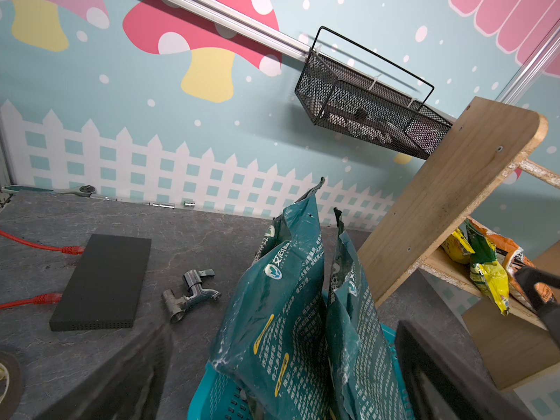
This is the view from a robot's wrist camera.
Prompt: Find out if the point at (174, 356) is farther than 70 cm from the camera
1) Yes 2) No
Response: 2

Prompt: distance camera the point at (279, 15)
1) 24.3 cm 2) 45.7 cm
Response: 2

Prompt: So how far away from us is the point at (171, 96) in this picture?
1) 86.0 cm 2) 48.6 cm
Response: 2

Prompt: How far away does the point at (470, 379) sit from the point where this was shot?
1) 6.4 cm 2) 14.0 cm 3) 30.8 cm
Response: 1

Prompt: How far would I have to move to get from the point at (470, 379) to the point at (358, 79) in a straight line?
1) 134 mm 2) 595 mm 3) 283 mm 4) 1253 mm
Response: 2

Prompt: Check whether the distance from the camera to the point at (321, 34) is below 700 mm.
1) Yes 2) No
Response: 1

